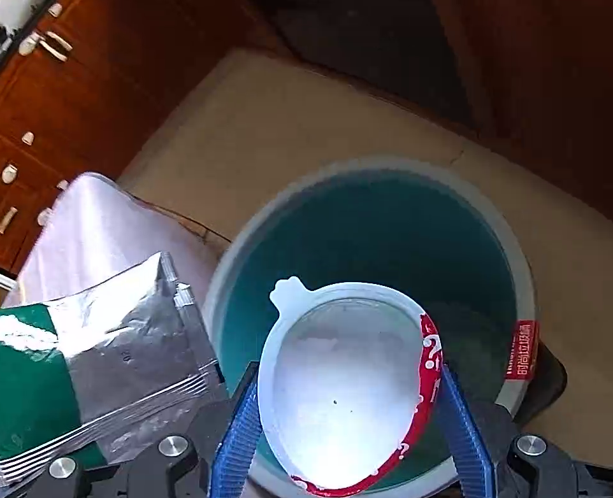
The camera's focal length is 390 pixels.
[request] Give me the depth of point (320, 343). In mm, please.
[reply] 124mm.
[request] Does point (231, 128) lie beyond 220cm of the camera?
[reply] Nope.
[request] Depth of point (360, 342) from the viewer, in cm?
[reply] 12.2cm.
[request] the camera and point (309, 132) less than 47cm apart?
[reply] Nope.
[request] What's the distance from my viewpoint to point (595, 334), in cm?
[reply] 48.0cm.
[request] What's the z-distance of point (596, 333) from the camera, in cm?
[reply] 48.0cm.
